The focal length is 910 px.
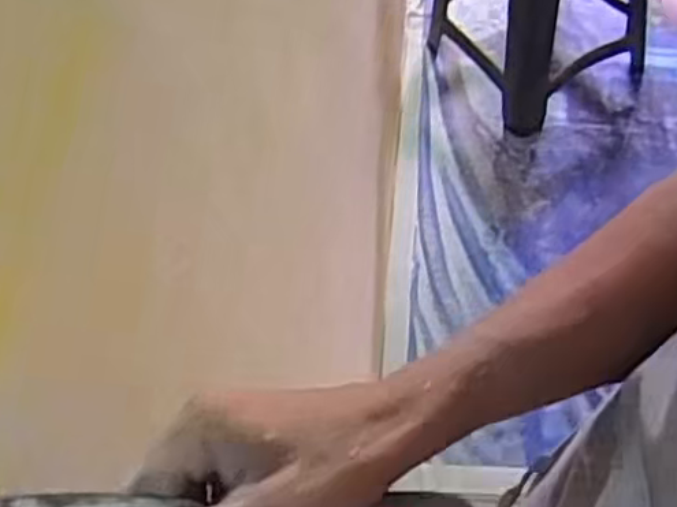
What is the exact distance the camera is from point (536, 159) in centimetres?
173.8

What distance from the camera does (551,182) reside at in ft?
5.654

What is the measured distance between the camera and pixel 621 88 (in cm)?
181.1

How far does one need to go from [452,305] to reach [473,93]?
0.483 metres

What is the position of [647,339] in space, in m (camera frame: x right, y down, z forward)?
(0.139, 0.039, 0.401)

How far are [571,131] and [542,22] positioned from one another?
0.290 m

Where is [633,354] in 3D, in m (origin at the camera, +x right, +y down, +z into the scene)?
(0.134, 0.046, 0.406)

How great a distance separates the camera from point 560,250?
1682 millimetres

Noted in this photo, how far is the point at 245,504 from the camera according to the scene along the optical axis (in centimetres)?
35.7

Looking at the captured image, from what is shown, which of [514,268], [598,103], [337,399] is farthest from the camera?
[598,103]

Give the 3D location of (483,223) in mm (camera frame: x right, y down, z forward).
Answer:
(274, -57, 1695)

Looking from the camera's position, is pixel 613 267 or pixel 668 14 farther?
pixel 668 14

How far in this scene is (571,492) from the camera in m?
0.419

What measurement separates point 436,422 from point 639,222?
0.473 feet

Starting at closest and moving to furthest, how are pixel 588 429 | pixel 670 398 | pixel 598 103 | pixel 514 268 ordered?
pixel 670 398, pixel 588 429, pixel 514 268, pixel 598 103

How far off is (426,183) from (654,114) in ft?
1.574

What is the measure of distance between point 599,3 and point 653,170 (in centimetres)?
39.1

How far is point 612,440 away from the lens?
1.351 ft

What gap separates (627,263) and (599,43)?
1503mm

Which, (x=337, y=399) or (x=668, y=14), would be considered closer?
(x=337, y=399)

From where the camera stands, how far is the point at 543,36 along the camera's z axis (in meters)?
1.559

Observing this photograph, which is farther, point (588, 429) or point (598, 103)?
point (598, 103)

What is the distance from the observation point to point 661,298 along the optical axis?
40.2cm
